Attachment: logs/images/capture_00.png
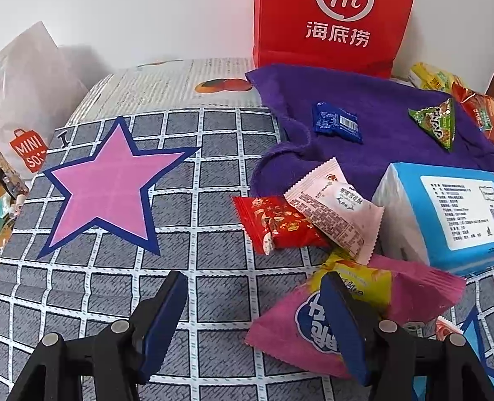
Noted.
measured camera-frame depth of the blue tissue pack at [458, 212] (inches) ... 5.6
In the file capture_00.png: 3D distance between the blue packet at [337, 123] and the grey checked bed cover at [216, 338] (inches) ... 9.3
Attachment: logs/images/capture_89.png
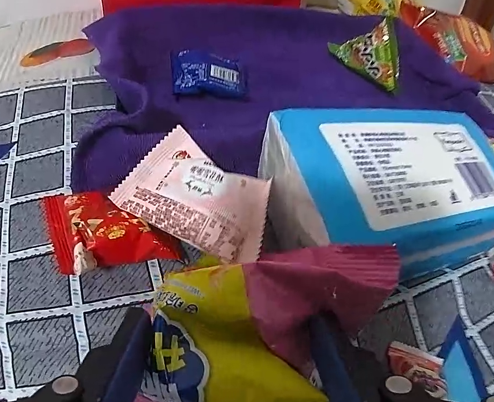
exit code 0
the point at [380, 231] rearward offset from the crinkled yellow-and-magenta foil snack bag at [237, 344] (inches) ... 1.5
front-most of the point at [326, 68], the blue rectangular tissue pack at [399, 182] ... blue rectangular tissue pack at [399, 182]
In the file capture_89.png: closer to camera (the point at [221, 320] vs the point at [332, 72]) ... point at [221, 320]
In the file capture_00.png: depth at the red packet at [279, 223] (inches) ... 7.0
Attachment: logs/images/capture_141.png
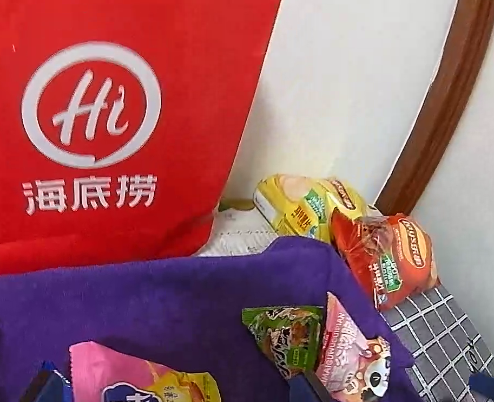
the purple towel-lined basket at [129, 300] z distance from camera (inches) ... 9.1
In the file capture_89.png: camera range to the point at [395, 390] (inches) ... 2.7
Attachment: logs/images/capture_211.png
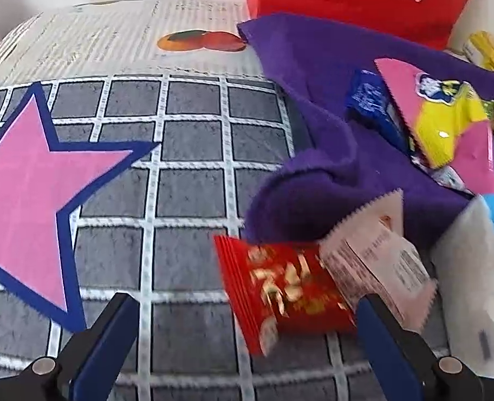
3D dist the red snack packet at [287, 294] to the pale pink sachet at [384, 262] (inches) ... 1.7
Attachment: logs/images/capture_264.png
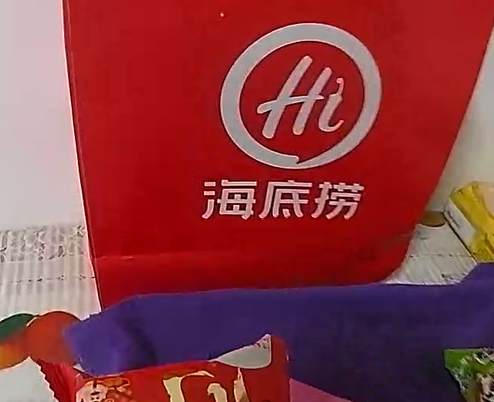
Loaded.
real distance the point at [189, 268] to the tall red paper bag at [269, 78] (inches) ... 5.1
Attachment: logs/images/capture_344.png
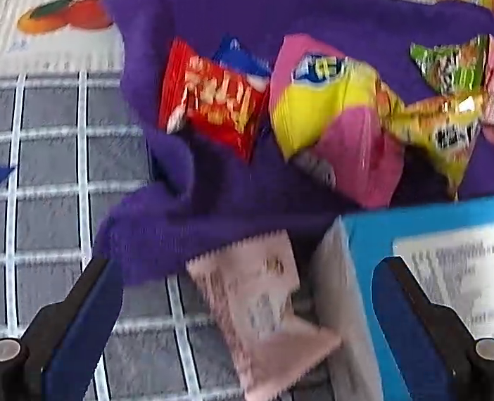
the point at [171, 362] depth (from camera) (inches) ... 7.7
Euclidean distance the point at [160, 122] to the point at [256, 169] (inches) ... 2.5
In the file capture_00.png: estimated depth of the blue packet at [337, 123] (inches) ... 10.1
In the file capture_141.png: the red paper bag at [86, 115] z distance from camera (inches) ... 7.0
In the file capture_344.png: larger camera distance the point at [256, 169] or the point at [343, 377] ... point at [256, 169]
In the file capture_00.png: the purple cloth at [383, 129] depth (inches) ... 11.2
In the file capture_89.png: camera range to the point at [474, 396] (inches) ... 5.8
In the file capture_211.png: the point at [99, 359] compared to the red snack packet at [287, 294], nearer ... point at [99, 359]
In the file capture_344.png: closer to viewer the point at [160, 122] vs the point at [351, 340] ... point at [351, 340]
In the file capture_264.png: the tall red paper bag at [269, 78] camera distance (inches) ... 8.8
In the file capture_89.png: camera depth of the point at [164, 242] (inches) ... 6.6
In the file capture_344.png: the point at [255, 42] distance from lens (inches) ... 11.9
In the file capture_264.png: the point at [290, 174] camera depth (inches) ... 10.4
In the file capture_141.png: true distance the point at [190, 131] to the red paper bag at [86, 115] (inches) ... 2.8
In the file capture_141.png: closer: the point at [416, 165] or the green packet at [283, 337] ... green packet at [283, 337]
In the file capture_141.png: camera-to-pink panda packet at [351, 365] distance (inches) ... 8.5
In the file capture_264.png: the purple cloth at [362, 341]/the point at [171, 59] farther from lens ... purple cloth at [362, 341]
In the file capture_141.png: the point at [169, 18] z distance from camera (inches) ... 6.6
